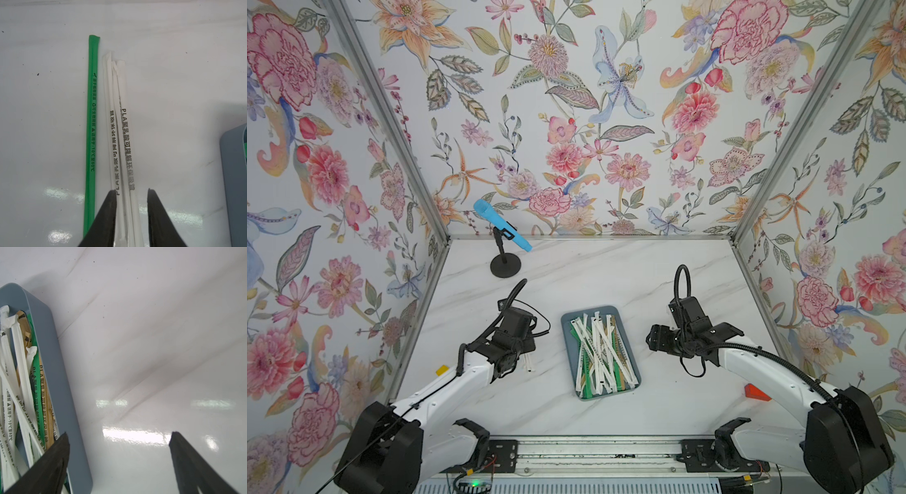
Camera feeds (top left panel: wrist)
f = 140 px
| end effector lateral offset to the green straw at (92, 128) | 1.9 in left |
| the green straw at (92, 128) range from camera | 6.6 in |
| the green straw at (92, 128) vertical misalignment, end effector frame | 0.2 in up |
